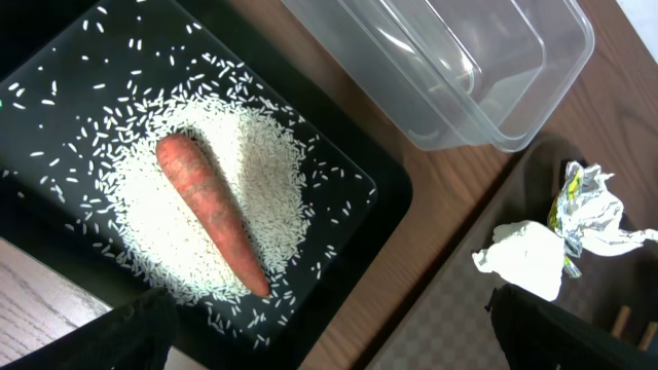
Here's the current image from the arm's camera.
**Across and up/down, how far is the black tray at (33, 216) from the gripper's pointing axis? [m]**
0.187 m to the left / 0.037 m down

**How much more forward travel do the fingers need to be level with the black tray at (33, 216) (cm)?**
10.7 cm

